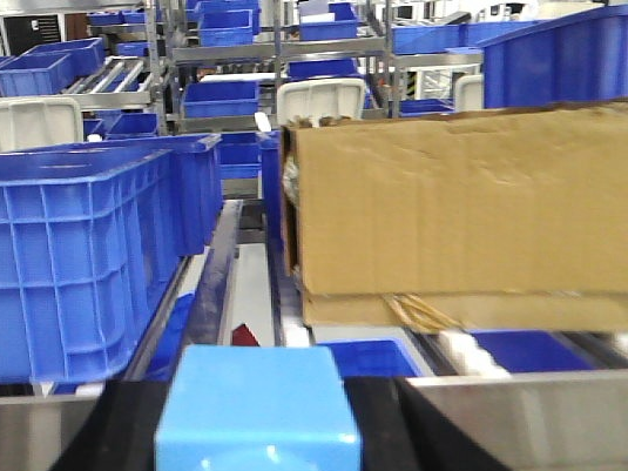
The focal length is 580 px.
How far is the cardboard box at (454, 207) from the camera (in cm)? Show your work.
Real size: about 19.1 cm
Endpoints: (454, 116), (454, 327)
Size in pixels = 327 - 116 = 211 px
Distance = focal length * real size / size in pixels = 580 * 19.1 / 211 = 52.5 cm
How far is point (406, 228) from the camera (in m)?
0.518
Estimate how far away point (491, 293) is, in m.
0.533
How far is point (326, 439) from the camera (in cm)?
8.7
